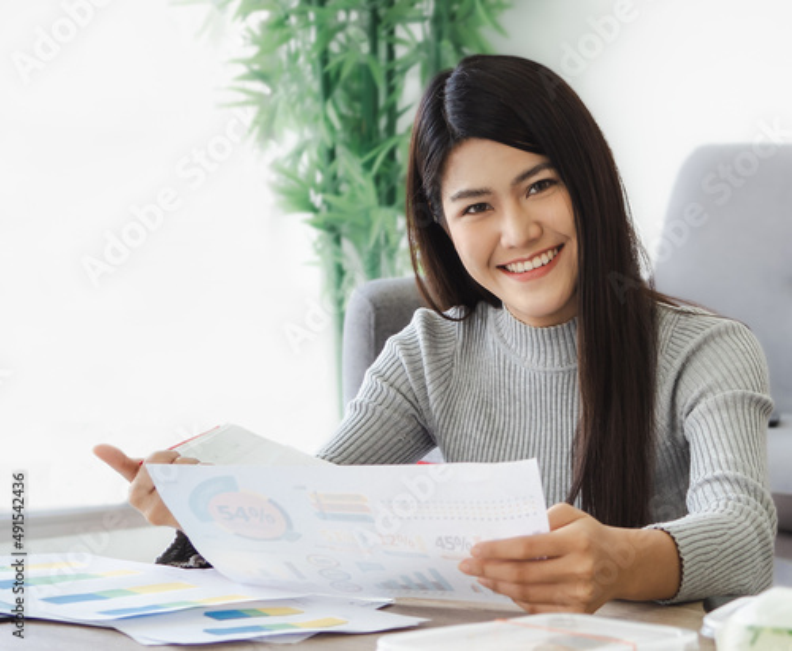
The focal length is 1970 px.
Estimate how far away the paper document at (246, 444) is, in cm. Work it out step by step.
Endpoints: (179, 455), (319, 458)
Physical size ≈ 10.3 cm
Apparent size = sqrt((319 - 179)^2 + (458 - 455)^2) = 140 px
Depth = focal length * physical size / apparent size = 1970 * 10.3 / 140 = 144.9 cm
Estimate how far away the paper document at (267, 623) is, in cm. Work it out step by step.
Endpoints: (129, 637), (423, 619)
Physical size ≈ 19.3 cm
Apparent size = sqrt((423 - 129)^2 + (637 - 619)^2) = 295 px
Depth = focal length * physical size / apparent size = 1970 * 19.3 / 295 = 128.9 cm
